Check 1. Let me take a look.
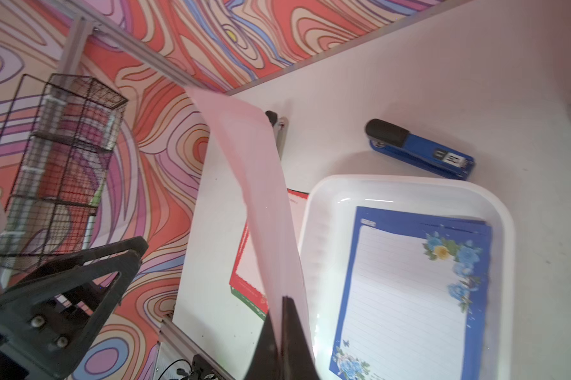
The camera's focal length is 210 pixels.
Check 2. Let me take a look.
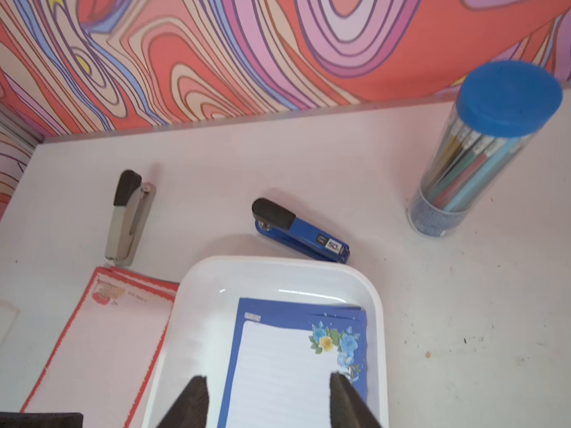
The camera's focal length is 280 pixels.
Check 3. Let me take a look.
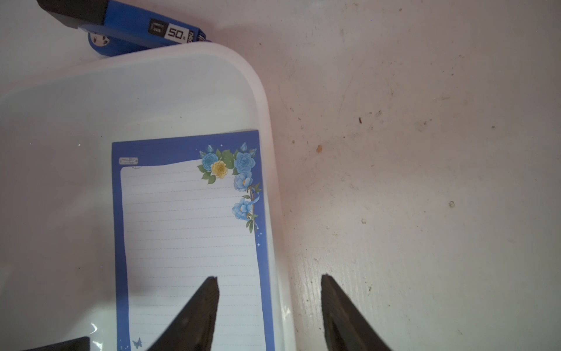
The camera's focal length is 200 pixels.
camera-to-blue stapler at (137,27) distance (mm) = 181
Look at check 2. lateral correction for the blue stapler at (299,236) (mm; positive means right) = 37
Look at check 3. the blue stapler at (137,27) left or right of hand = left
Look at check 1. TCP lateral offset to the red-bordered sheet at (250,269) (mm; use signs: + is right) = -88
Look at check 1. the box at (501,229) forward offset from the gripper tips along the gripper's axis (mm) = 131
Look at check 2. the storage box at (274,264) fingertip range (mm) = 262
